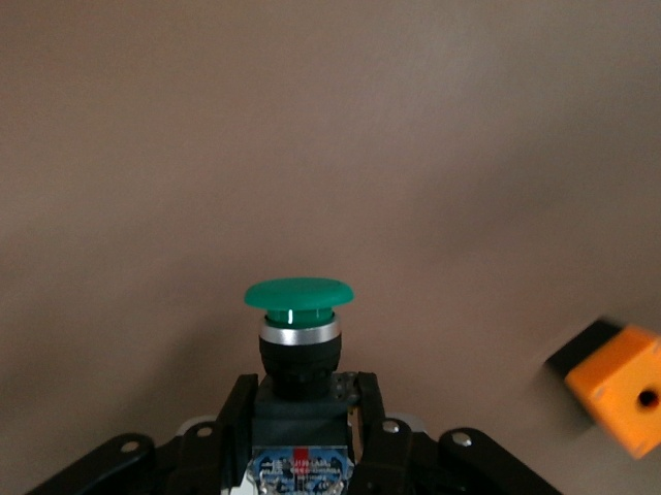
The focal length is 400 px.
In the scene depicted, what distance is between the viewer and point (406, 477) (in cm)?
9.1

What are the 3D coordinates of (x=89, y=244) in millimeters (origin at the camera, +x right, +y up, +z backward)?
(-208, 4, -339)

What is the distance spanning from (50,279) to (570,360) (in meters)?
0.47

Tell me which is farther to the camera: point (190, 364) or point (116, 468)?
point (190, 364)

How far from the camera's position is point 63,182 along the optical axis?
0.33 metres

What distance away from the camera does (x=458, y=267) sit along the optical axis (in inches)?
14.42

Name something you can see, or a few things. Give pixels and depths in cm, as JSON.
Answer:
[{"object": "green-capped button", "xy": [298, 294], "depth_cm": 13.4}]

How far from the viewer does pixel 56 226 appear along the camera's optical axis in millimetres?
335

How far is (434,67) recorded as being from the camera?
0.34 m

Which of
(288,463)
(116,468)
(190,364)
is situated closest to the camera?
(116,468)

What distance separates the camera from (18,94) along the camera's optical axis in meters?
0.32

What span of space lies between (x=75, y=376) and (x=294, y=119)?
0.981 feet

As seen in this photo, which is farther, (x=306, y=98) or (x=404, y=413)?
(x=404, y=413)

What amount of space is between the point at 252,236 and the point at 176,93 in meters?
0.13

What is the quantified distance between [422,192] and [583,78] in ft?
0.57

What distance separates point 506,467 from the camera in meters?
0.10

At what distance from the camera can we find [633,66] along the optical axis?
0.35 m

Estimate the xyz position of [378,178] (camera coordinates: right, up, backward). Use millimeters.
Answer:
(40, 62, -350)
